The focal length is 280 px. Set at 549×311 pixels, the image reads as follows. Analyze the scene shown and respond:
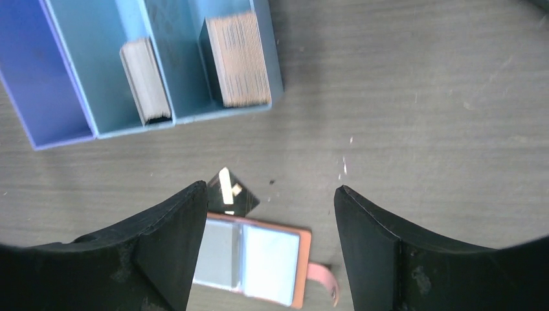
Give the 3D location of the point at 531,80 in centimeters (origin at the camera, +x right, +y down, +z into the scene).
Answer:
(19.4, -5.8, 21.1)

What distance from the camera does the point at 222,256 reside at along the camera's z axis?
0.32 meters

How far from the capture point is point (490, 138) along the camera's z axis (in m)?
0.23

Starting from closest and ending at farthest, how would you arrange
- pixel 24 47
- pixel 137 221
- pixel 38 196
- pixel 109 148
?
pixel 137 221, pixel 24 47, pixel 109 148, pixel 38 196

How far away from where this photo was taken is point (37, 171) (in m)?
0.35

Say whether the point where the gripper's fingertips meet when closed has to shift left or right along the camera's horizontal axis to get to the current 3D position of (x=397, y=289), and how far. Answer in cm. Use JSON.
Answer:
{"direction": "right", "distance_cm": 3.5}

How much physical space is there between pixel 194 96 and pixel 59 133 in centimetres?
13.2

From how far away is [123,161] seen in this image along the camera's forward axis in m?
0.32

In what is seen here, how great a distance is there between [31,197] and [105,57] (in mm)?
266

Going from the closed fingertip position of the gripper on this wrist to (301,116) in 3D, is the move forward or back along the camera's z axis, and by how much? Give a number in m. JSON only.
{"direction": "forward", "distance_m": 0.108}

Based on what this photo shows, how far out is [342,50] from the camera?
232mm

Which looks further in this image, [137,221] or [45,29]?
[45,29]

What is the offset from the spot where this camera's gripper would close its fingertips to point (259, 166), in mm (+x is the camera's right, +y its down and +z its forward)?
(-13, -7, 133)

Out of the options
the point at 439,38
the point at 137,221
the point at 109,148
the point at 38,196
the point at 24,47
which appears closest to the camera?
the point at 137,221

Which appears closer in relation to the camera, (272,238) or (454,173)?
(454,173)

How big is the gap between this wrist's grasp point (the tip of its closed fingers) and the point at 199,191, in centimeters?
3.7

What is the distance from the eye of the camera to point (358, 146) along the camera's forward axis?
255mm

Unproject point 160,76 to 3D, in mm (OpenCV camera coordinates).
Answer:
(-81, -56, 195)

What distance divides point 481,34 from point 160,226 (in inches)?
9.96

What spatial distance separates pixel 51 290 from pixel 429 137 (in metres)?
0.26

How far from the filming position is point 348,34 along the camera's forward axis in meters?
0.23

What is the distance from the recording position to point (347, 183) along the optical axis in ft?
0.88

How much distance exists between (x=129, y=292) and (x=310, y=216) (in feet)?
0.76

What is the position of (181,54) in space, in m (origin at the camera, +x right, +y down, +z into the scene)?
(-0.074, -0.080, 0.219)

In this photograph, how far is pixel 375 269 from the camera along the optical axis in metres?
0.09

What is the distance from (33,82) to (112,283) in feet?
0.86

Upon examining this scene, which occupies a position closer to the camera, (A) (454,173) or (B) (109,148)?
(A) (454,173)
